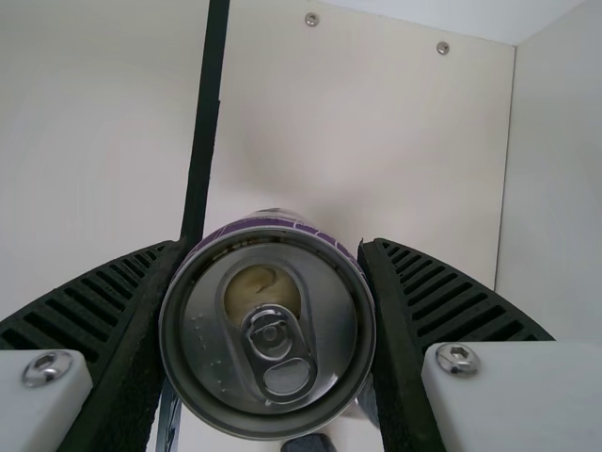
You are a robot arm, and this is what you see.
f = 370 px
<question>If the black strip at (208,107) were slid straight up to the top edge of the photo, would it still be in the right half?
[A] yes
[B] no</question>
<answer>B</answer>
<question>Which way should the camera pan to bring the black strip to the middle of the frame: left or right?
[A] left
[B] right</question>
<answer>A</answer>
